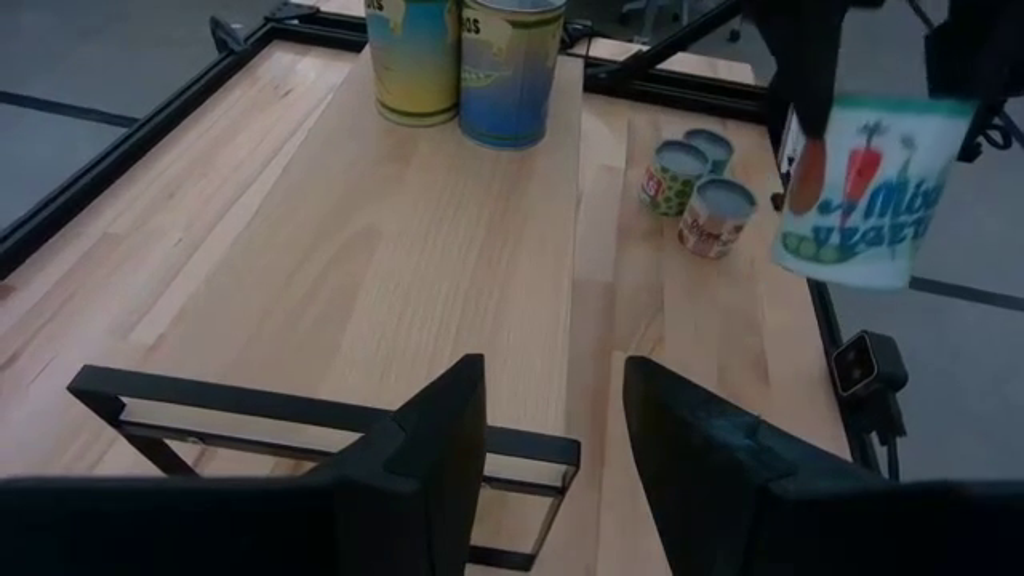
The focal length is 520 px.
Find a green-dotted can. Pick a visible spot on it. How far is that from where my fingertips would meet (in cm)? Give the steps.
Where the fingertips would meet: at (563, 383), depth ≈ 11.0 cm
Green-dotted can: at (677, 168), depth ≈ 54.4 cm
Ahead = object depth - fingertip depth = 54.4 - 11.0 = 43.4 cm
Right of the fingertips ≈ 16.1 cm
Down from the fingertips ≈ -15.0 cm
Total distance = √(ahead² + right² + down²) = √(43.4² + 16.1² + (-15.0)²) = 48.7 cm
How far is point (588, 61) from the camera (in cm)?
74.9
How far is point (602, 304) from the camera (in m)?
0.486
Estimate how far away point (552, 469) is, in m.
0.203
